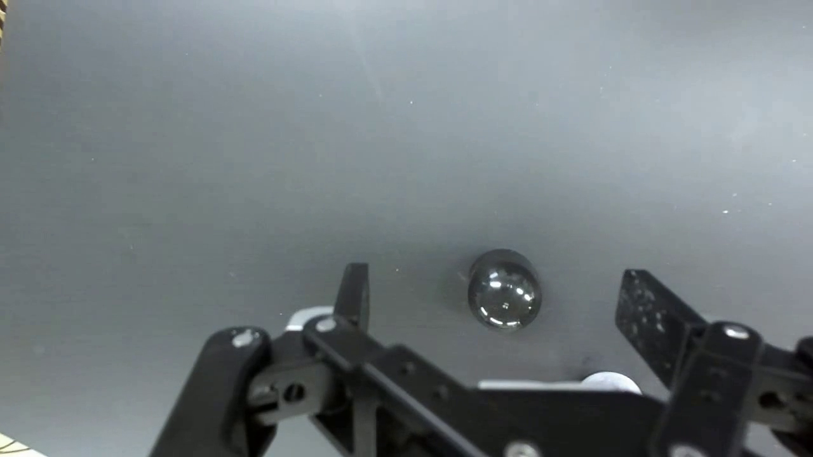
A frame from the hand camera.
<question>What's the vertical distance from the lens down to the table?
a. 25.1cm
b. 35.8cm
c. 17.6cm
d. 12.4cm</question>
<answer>b. 35.8cm</answer>
